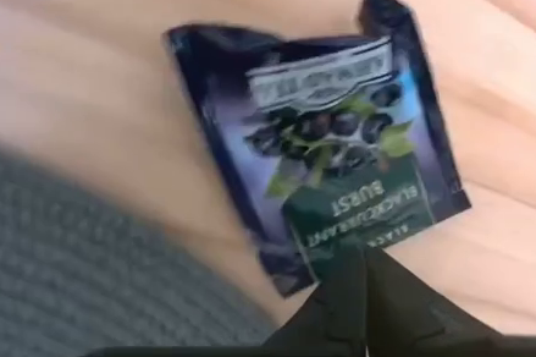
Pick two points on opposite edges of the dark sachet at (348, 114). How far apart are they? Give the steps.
True size ≈ 5.8 cm
Opposite edges: (218, 166), (431, 82)
Apparent size = √((431 − 218)² + (166 − 82)²) = 229 px
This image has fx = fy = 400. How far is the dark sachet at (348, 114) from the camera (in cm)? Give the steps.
Depth = focal length × true size / apparent size = 400 × 5.8 / 229 = 10.1 cm
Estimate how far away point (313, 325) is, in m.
0.06
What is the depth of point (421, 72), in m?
0.10
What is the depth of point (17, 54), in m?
0.09
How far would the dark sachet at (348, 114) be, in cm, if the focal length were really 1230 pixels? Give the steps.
Depth = focal length × true size / apparent size = 1230 × 5.8 / 229 = 31.2 cm
